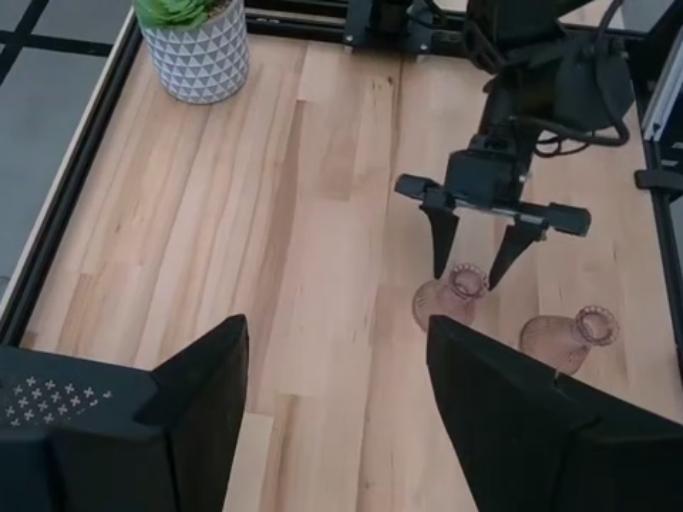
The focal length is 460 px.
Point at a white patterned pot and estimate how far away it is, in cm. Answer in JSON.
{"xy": [199, 54], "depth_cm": 56.3}
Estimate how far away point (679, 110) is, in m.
0.687
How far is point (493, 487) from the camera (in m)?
0.078
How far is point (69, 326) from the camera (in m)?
0.515
